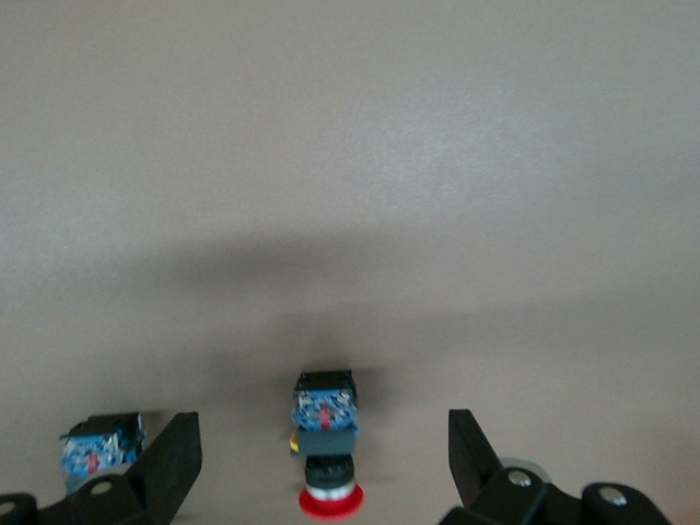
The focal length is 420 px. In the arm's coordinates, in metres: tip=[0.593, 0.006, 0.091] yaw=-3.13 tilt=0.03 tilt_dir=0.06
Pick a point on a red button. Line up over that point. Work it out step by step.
Red button: pixel (327, 443)
Where the gripper would land: (338, 345)
Offset right in the image ≈ -0.006 m
Offset up in the image ≈ -0.046 m
Image right, in the arm's axes = (cos(yaw), sin(yaw)) = (cos(-3.13), sin(-3.13)) = (-1.000, -0.012)
Image up, in the arm's axes = (-sin(yaw), cos(yaw)) = (0.012, -1.000)
Move = offset right * image right + offset up * image up = -0.006 * (-1.000, -0.012) + (-0.046) * (0.012, -1.000) = (0.005, 0.046) m
Target = tip + move = (0.593, 0.006) + (0.005, 0.046) = (0.598, 0.052) m
Distance to move = sqrt(0.005^2 + 0.046^2) = 0.046 m
Lined up already (within 0.02 m)? 0.046 >= 0.02, so no
